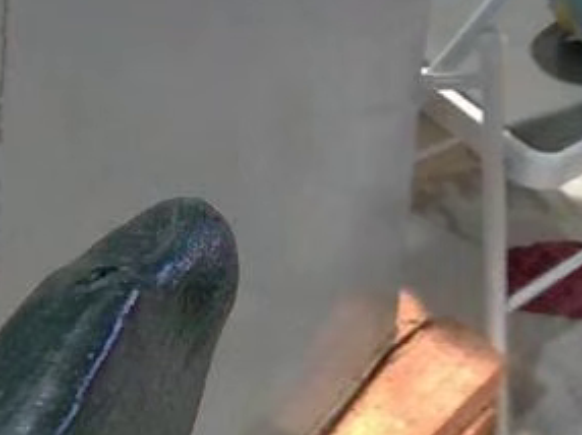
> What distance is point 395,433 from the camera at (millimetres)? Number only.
780
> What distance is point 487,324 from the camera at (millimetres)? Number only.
885
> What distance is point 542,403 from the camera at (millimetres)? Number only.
1018
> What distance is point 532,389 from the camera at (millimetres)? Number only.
1034
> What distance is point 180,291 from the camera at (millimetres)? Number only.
85
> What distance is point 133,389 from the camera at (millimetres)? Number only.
75
